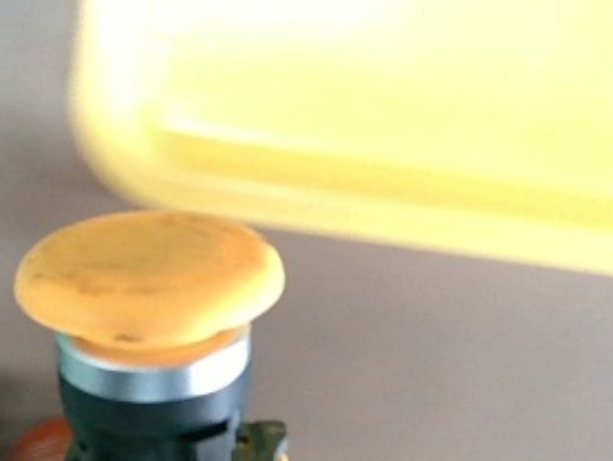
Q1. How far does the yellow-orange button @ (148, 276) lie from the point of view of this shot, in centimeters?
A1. 12.8cm

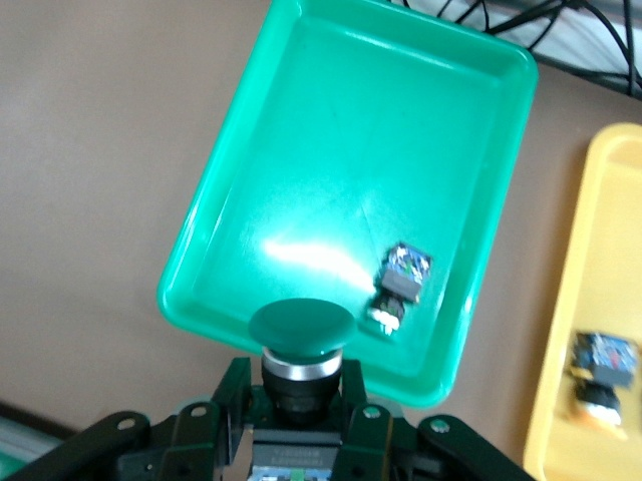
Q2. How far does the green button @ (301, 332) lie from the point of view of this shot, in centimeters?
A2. 13.1cm

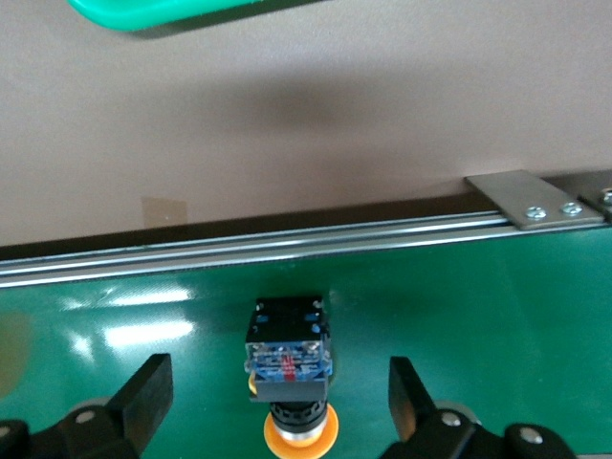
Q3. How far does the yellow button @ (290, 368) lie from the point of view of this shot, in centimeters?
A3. 16.8cm

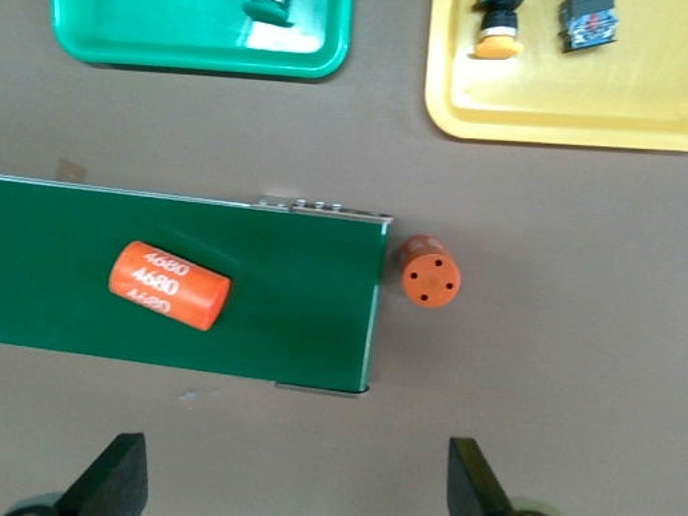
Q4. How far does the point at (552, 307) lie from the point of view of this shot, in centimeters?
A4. 49.2cm

